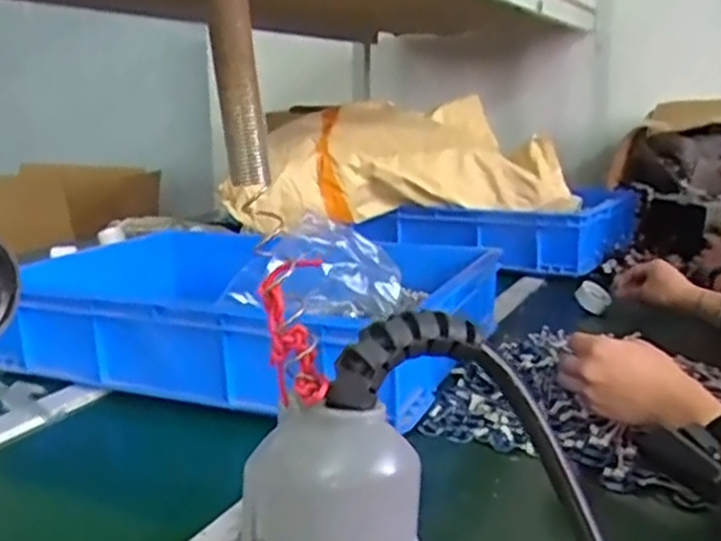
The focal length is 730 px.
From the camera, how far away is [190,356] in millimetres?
801

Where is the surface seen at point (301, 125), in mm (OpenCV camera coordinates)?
(-119, -293, 1479)

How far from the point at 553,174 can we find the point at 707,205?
1.332 feet

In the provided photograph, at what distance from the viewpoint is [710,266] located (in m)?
1.34

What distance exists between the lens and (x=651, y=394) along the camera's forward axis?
64.9cm

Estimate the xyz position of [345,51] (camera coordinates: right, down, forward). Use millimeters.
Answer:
(-42, -629, 2091)

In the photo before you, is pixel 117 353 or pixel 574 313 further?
pixel 574 313

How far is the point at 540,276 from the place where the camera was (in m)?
1.34

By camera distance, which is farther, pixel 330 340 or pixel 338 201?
pixel 338 201

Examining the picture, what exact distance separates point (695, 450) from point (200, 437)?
0.53 m

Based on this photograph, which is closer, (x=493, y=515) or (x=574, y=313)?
(x=493, y=515)

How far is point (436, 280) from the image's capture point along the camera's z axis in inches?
44.14

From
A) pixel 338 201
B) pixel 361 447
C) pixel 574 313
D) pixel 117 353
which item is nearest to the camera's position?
pixel 361 447

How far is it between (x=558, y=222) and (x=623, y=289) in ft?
0.63

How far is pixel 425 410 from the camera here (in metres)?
0.75

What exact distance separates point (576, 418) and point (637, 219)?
969mm

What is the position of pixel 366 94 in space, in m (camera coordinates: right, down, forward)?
(0.019, -0.534, 2.211)

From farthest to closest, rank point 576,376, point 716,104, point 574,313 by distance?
point 716,104 > point 574,313 > point 576,376

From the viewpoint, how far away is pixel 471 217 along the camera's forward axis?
1405mm

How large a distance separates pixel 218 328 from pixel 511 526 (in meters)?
0.35

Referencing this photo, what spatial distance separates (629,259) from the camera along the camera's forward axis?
1.41 m

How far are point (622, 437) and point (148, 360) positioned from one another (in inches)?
20.24

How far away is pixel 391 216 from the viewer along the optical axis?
148.8cm
